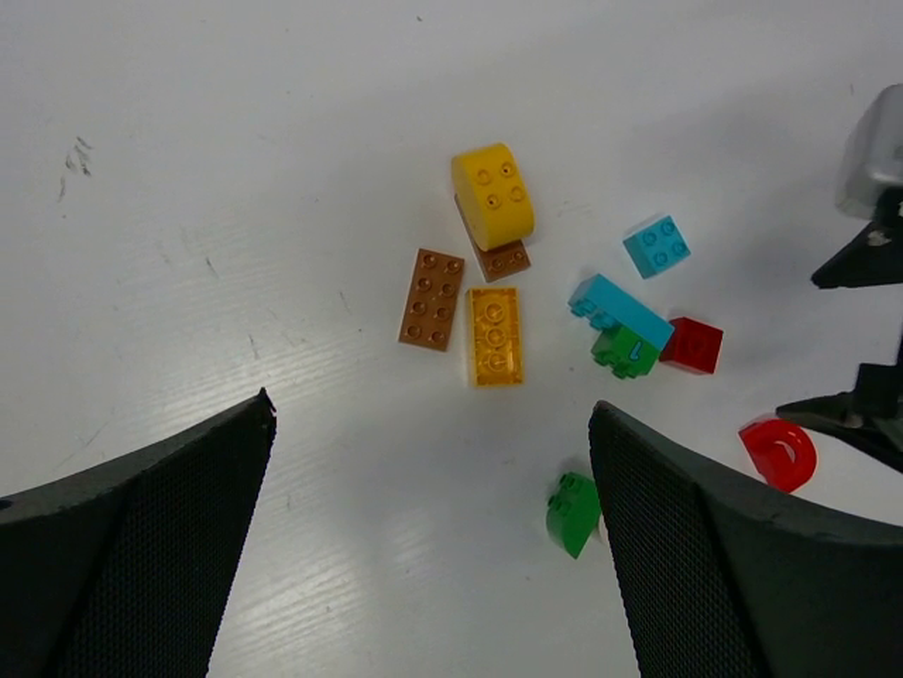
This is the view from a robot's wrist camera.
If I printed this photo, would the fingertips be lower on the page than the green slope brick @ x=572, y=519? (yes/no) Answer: No.
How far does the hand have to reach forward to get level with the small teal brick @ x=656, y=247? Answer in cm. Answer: 21.2 centimetres or so.
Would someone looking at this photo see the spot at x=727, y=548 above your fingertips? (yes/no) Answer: No.
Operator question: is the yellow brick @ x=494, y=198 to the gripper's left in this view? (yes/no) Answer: no
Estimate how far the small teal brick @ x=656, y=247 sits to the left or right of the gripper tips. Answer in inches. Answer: Close to 5.7 inches to the right.
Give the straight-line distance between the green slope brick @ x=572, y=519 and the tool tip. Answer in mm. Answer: Around 228 millimetres, I'd say.
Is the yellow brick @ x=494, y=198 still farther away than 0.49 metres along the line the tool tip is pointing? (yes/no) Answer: no
